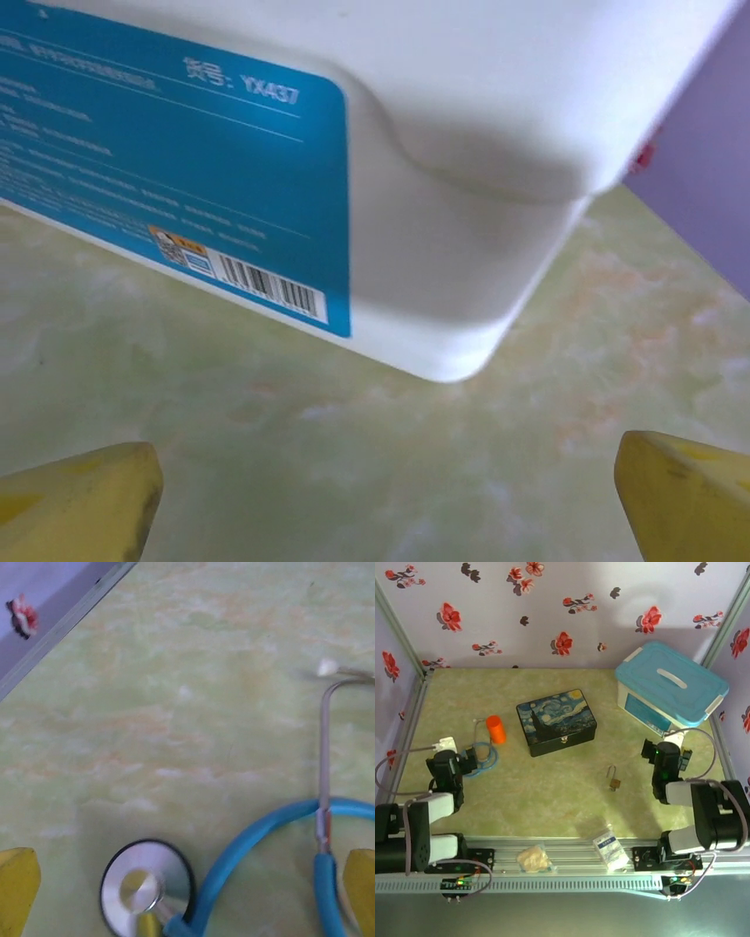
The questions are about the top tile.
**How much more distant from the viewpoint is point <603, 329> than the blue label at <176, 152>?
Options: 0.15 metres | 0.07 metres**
0.07 metres

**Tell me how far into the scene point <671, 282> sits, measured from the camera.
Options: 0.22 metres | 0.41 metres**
0.22 metres

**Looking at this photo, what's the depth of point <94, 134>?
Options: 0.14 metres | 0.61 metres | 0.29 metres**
0.14 metres

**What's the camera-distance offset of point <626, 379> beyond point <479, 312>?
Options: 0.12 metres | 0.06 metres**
0.06 metres

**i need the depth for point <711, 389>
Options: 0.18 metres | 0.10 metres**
0.18 metres

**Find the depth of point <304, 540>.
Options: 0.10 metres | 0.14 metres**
0.14 metres

